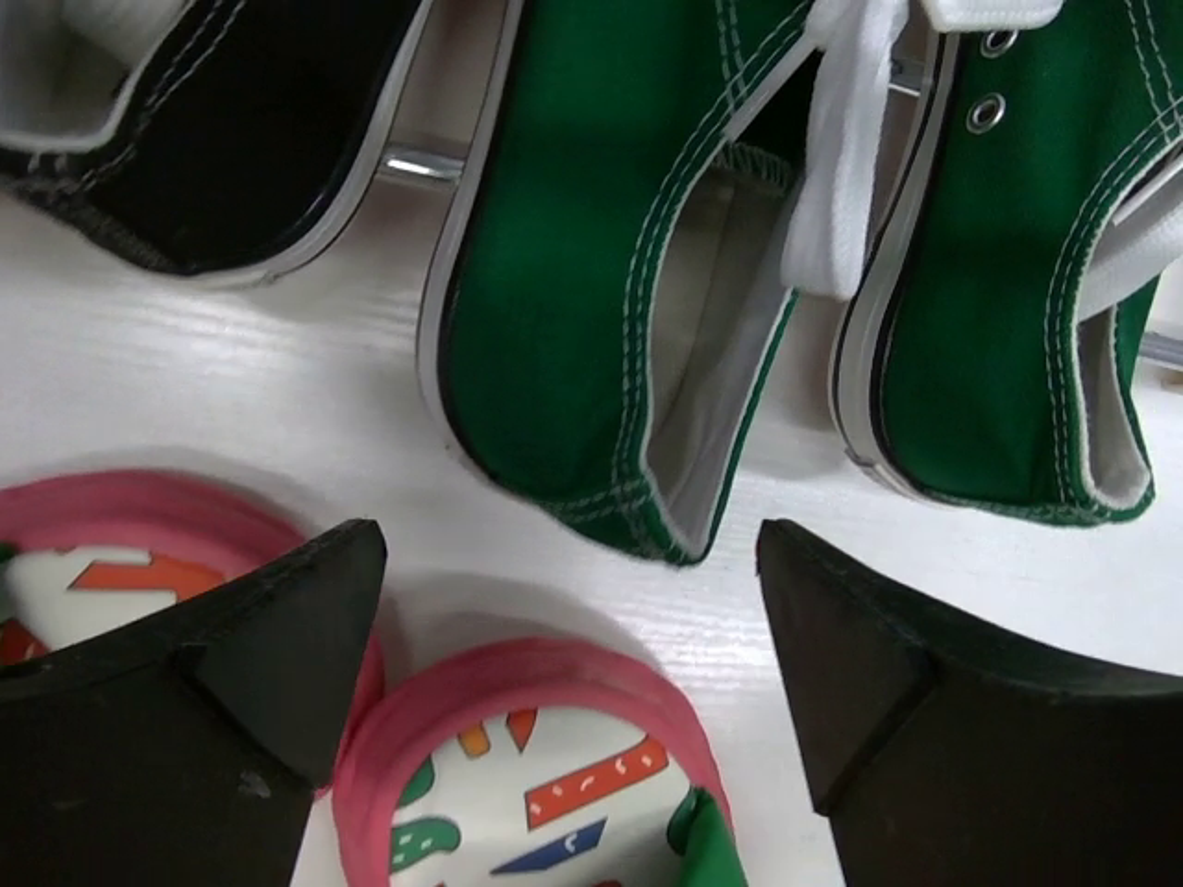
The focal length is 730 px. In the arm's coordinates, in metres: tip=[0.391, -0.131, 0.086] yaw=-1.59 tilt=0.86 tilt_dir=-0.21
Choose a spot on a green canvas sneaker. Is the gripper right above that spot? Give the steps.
Green canvas sneaker: pixel (594, 368)
Spot straight below the gripper: (568, 532)
Gap right in the image ≈ 0.002 m
Gap up in the image ≈ 0.032 m
Image right, in the arm's axes = (cos(yaw), sin(yaw)) = (cos(-1.59), sin(-1.59)) = (-0.019, -1.000)
Image up, in the arm's axes = (-sin(yaw), cos(yaw)) = (1.000, -0.019)
Move = gap right * image right + gap up * image up = 0.002 * (-0.019, -1.000) + 0.032 * (1.000, -0.019) = (0.032, -0.003) m
Target = tip + move = (0.391, -0.131) + (0.032, -0.003) = (0.423, -0.134) m
Distance to move = sqrt(0.032^2 + (-0.003)^2) = 0.032 m
Lined up (within 0.02 m)? 0.032 >= 0.02, so no
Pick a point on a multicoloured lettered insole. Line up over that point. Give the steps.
Multicoloured lettered insole: pixel (544, 795)
Spot straight below the gripper: (568, 532)
Gap right in the image ≈ -0.002 m
Gap up in the image ≈ -0.074 m
Image right, in the arm's axes = (cos(yaw), sin(yaw)) = (cos(-1.59), sin(-1.59)) = (-0.019, -1.000)
Image up, in the arm's axes = (-sin(yaw), cos(yaw)) = (1.000, -0.019)
Move = gap right * image right + gap up * image up = -0.002 * (-0.019, -1.000) + (-0.074) * (1.000, -0.019) = (-0.074, 0.003) m
Target = tip + move = (0.391, -0.131) + (-0.074, 0.003) = (0.317, -0.128) m
Distance to move = sqrt((-0.074)^2 + 0.003^2) = 0.074 m
Lined up to begin with (within 0.02 m)? 0.074 >= 0.02, so no
